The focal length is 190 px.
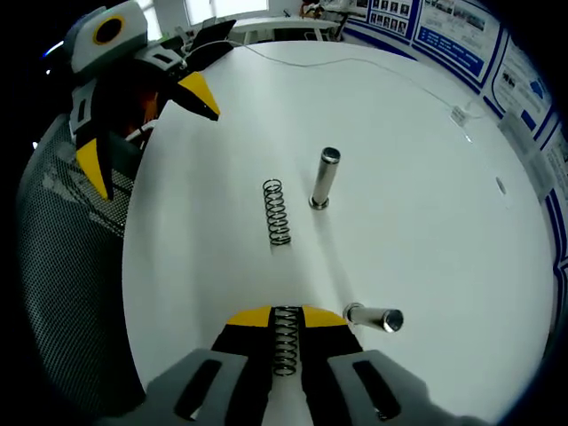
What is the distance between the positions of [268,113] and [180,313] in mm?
236

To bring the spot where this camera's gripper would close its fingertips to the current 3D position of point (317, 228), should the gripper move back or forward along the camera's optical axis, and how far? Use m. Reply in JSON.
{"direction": "forward", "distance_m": 0.020}

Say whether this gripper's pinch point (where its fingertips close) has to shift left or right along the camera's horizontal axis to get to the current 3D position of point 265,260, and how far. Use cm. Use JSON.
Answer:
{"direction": "left", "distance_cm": 2.0}

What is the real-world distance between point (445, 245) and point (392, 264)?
0.07 metres

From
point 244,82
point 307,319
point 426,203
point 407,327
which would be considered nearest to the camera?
point 307,319

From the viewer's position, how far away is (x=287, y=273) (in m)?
0.13

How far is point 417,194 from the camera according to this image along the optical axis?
158 millimetres

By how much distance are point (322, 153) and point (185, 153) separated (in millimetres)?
167

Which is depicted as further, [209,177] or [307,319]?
[209,177]

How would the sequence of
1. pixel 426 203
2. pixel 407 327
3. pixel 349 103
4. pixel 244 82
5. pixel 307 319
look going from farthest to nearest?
pixel 244 82 > pixel 349 103 > pixel 426 203 > pixel 407 327 > pixel 307 319

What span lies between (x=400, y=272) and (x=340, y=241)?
0.192 ft

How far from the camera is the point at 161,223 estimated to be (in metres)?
0.15

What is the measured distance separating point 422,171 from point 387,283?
0.14m

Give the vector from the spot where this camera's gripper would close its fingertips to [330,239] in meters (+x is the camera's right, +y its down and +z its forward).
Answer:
(0.029, -0.046, 0.016)

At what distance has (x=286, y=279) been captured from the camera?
12.9 cm

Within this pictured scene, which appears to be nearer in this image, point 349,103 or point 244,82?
point 349,103

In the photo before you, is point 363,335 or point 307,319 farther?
point 363,335

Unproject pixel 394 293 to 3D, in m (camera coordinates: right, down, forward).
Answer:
(0.084, 0.058, 0.121)

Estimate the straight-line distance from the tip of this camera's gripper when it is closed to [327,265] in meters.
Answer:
0.04

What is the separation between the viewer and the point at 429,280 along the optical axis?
0.12 metres

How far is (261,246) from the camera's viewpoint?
0.458 ft

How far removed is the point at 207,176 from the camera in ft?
0.55

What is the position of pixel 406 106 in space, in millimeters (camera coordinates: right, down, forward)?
(210, -198, 234)

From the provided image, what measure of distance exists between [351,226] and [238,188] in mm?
102

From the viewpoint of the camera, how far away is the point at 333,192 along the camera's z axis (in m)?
0.16

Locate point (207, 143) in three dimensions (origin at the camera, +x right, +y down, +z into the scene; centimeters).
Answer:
(-9.2, -8.7, 19.0)

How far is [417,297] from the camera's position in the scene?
11.8cm
